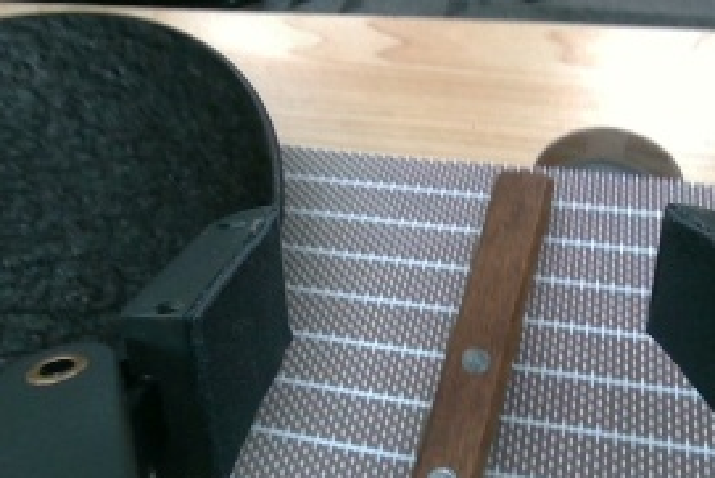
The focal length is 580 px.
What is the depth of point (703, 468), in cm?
12.2
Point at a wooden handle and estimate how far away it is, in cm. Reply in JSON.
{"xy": [460, 434], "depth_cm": 11.4}
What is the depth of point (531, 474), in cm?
12.5
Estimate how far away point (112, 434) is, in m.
0.06
